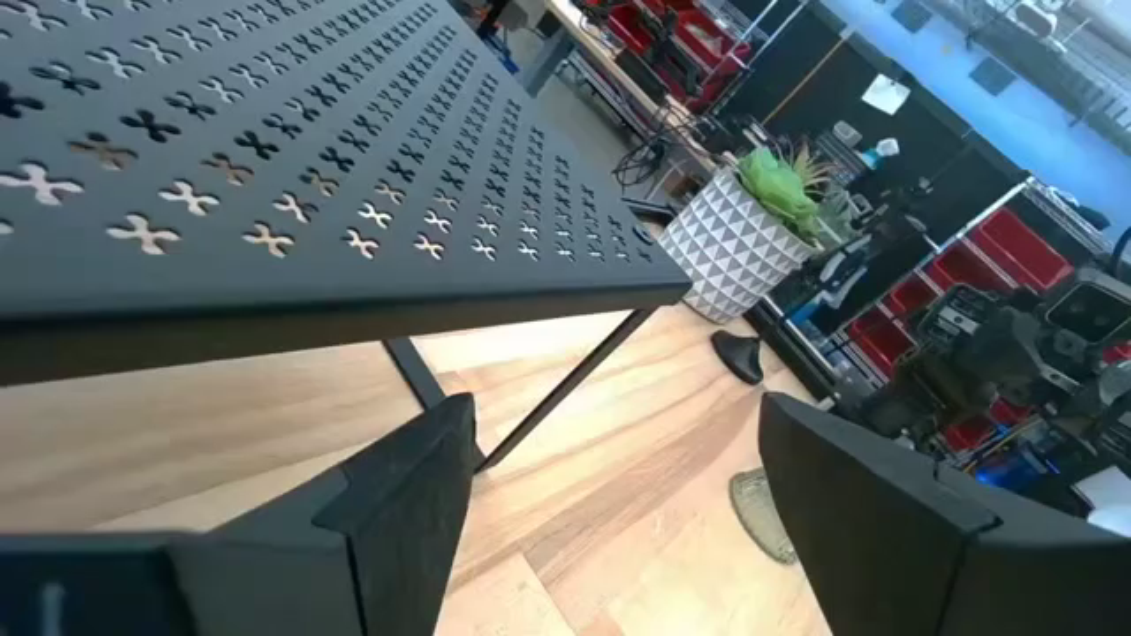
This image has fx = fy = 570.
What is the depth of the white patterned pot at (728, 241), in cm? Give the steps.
True size ≈ 12.5 cm
Opposite edges: (683, 212), (768, 291)
Size in the image = √((768 - 683)² + (291 - 212)²) = 116 px
Distance from the camera = focal length × true size / size in the image = 570 × 12.5 / 116 = 61.4 cm
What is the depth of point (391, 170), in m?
0.13
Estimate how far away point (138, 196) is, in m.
0.07
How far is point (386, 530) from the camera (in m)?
0.07
